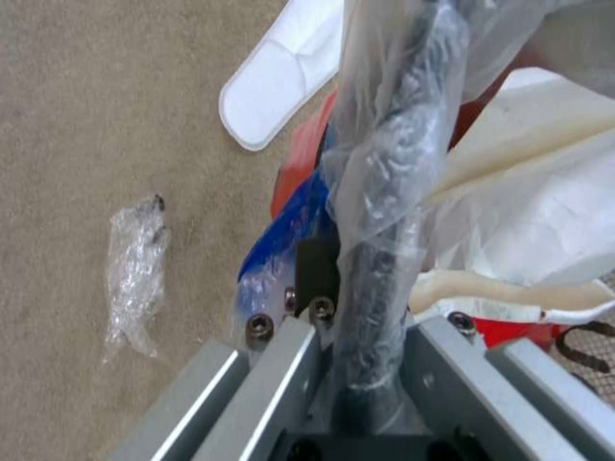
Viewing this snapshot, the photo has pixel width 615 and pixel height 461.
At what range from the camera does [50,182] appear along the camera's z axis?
0.36 metres

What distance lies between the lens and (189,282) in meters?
0.41

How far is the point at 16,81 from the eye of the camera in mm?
358

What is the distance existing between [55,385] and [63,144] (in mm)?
210

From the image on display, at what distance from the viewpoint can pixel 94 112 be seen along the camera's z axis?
1.258 ft

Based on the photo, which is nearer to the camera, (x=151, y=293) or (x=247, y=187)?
(x=151, y=293)

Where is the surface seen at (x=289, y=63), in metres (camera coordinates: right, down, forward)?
(-0.025, -0.181, 0.459)

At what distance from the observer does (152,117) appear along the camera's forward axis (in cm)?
40.3

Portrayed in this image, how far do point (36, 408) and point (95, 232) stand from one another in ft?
0.51

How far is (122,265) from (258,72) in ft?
0.85

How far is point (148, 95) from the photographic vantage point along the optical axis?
40.4 cm

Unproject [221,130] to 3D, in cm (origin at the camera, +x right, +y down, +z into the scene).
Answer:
(-11.7, -10.0, 42.8)

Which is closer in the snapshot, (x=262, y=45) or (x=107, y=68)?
(x=107, y=68)

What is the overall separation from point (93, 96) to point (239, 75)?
0.18 m

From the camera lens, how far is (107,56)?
39.3 cm

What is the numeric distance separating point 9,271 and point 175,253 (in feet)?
0.56

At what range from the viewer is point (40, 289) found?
350mm

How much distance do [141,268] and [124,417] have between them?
0.450ft

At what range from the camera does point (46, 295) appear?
352 millimetres

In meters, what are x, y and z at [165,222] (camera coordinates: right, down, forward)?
(-0.178, -0.005, 0.391)
